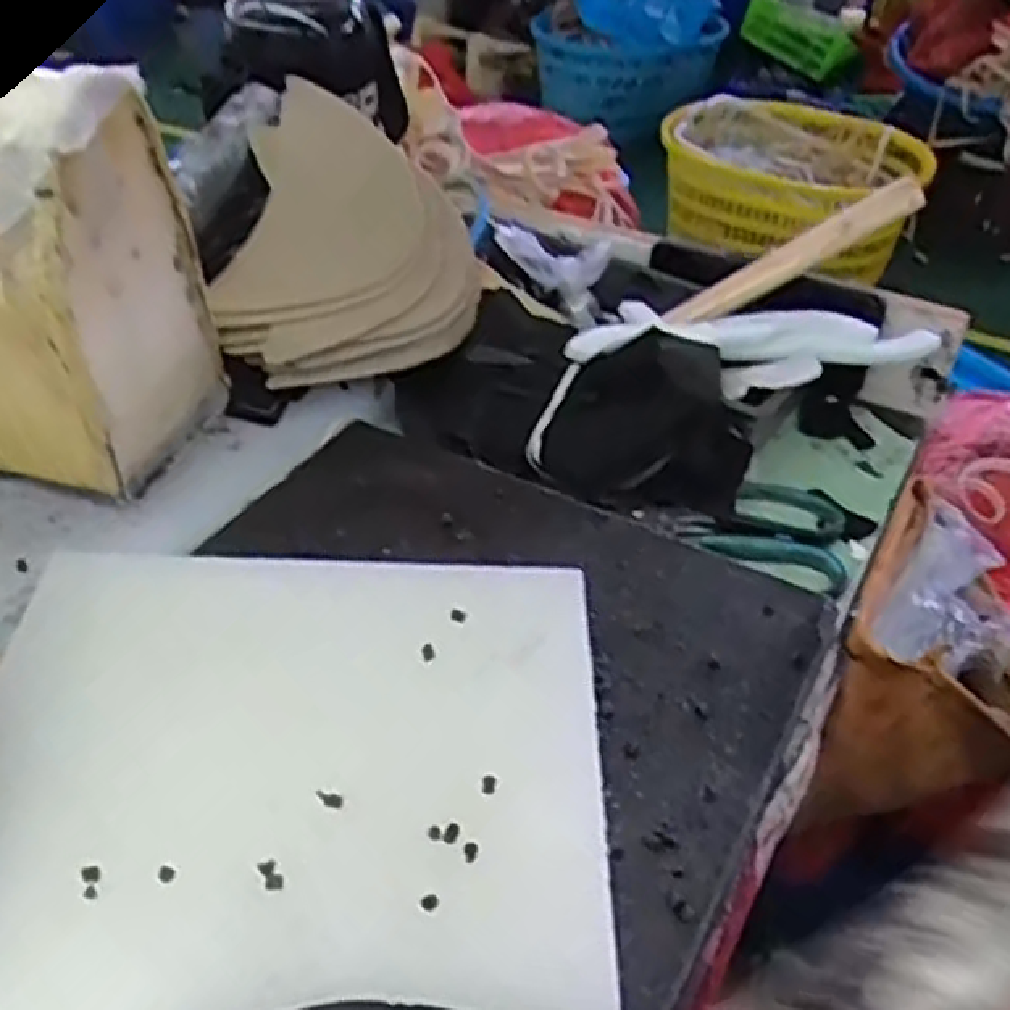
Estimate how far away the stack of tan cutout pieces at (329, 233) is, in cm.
61.8
